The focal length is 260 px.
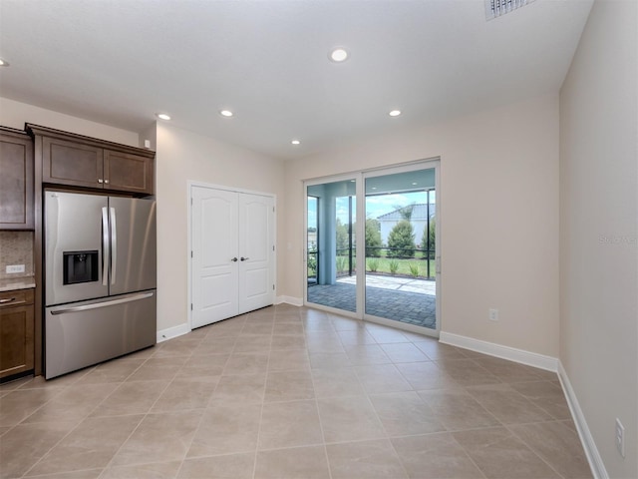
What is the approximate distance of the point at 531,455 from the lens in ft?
5.30

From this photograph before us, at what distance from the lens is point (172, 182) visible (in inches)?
138

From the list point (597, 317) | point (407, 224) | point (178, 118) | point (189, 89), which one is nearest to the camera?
point (597, 317)

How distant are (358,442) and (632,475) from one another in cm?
129

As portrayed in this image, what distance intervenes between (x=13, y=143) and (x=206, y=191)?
1.90 meters

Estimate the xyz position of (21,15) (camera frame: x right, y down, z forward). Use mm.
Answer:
(-1951, -1467, 1715)

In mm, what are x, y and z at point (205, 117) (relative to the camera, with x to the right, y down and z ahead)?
(-1388, -1498, 3209)

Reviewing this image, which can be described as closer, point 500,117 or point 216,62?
point 216,62

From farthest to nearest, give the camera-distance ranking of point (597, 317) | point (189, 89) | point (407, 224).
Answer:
point (407, 224), point (189, 89), point (597, 317)

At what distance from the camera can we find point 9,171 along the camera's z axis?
2.48m

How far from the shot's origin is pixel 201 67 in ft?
7.33

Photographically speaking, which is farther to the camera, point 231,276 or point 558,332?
point 231,276

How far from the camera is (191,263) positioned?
3758 millimetres

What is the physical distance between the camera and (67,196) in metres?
2.58

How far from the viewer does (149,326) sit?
10.4 ft

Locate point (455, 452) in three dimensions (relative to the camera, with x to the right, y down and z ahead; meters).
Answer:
(0.85, 1.34, 1.64)

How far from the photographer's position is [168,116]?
125 inches

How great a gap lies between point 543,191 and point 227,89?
3.34 meters

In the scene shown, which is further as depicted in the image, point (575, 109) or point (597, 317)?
point (575, 109)

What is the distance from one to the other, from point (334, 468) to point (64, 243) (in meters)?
3.08

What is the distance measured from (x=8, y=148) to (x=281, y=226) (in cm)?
354

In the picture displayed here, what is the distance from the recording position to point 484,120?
301 cm

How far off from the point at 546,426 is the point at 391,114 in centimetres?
318
